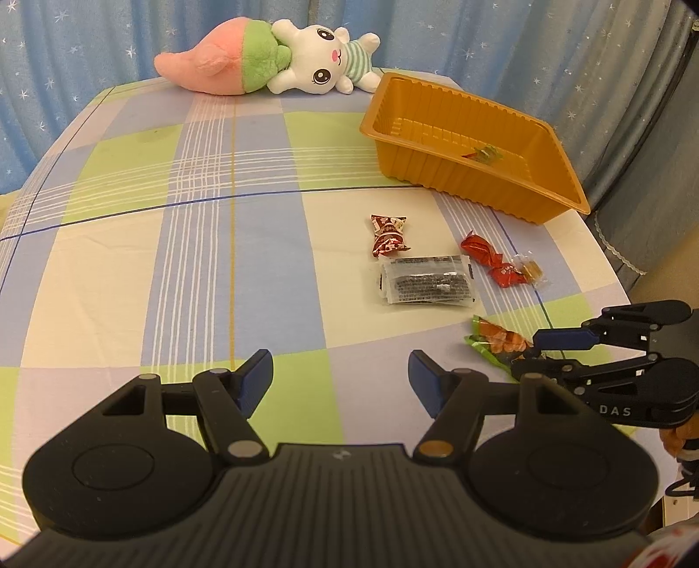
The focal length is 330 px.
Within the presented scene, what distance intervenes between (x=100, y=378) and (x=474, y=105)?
556 millimetres

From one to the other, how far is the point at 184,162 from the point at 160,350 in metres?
0.239

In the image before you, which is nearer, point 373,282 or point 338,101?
point 373,282

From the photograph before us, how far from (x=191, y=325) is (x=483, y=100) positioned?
1.564 feet

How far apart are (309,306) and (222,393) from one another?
18.0 centimetres

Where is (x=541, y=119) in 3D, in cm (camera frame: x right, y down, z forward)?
(69.3, -55.1, 87.9)

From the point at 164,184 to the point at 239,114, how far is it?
171mm

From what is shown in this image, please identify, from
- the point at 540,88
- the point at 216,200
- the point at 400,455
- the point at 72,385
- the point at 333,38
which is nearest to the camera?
the point at 400,455

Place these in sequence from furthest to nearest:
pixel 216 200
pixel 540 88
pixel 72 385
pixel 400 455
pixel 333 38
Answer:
1. pixel 540 88
2. pixel 333 38
3. pixel 216 200
4. pixel 72 385
5. pixel 400 455

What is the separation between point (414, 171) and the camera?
1.108 feet

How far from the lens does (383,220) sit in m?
0.311

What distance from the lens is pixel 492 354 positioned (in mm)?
240

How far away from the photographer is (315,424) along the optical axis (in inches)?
8.26

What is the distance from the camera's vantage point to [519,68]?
0.675 metres

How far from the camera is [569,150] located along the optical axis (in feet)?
3.173

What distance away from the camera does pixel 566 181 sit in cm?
32.6

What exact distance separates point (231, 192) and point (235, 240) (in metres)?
0.069

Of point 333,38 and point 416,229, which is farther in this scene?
point 333,38

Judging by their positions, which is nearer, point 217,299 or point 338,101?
point 217,299

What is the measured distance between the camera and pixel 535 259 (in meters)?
0.322

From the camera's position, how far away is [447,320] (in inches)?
10.55

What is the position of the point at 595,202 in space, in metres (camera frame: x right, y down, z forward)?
(1.058, -0.315, 1.029)

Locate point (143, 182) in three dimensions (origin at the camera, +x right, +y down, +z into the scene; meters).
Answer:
(-0.234, -0.113, 0.325)
